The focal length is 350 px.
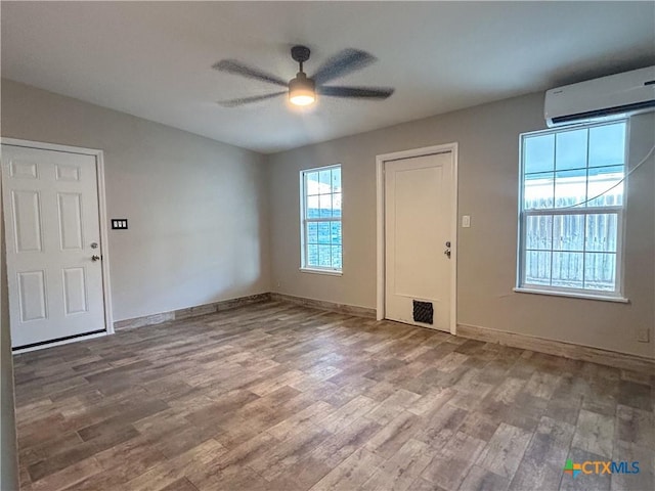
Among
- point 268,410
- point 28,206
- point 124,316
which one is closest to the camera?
point 268,410

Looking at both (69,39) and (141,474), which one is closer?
(141,474)

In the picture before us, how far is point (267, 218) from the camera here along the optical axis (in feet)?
19.2

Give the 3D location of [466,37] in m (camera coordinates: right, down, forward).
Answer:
(0.96, -1.44, 2.45)

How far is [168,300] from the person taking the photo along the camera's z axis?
4.62 meters

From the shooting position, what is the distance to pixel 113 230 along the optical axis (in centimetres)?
412

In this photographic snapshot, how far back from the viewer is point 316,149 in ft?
16.6

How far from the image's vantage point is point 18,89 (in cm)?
348

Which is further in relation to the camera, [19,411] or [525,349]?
[525,349]

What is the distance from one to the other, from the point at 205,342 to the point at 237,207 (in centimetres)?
228

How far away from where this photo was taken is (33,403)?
2496mm

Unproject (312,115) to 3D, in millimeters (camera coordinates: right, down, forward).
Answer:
(-167, -1471, 4000)

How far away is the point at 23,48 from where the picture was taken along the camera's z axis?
287cm

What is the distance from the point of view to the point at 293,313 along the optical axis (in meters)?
4.92

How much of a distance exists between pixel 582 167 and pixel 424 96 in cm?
154

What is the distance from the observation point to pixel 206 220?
5004mm

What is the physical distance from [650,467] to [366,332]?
8.23ft

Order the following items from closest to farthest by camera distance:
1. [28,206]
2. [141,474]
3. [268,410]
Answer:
[141,474]
[268,410]
[28,206]

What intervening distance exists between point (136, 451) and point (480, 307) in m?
3.19

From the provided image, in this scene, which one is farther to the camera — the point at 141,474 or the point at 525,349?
the point at 525,349

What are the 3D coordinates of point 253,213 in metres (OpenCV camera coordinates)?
(-1.17, -0.51, 5.62)

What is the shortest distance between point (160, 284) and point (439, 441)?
150 inches

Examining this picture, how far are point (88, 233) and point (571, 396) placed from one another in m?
4.78
